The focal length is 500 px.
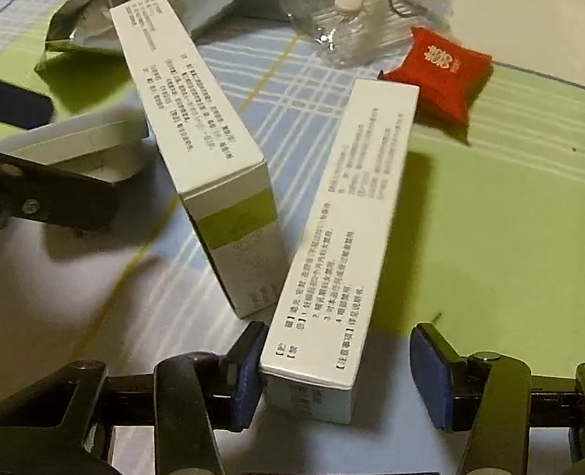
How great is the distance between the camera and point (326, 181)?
0.504ft

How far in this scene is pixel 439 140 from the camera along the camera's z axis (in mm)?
228

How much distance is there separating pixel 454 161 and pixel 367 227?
0.321ft

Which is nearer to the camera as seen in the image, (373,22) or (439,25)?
(373,22)

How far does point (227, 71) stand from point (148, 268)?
0.128 m

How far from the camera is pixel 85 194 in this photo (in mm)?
165

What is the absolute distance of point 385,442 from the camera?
0.508 ft

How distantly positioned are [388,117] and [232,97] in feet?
0.385

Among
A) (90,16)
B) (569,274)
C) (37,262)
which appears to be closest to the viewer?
(569,274)

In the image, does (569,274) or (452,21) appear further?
(452,21)

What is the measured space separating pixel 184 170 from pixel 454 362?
82mm

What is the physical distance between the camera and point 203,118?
5.65 inches

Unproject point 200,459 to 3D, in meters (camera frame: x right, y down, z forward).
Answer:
(-0.013, 0.030, 0.064)

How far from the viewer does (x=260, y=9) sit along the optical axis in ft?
0.981

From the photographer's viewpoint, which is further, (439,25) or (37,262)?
(439,25)

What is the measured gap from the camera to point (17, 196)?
13.6 centimetres

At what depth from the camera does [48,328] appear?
0.190 metres

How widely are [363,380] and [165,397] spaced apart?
99mm

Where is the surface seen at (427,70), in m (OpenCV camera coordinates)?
(0.064, -0.080, 0.228)

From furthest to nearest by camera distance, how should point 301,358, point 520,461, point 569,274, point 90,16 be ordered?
point 90,16
point 569,274
point 301,358
point 520,461

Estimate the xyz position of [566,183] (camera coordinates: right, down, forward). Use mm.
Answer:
(124, -24, 206)

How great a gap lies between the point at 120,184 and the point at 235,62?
0.331ft

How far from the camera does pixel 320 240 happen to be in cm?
14.2
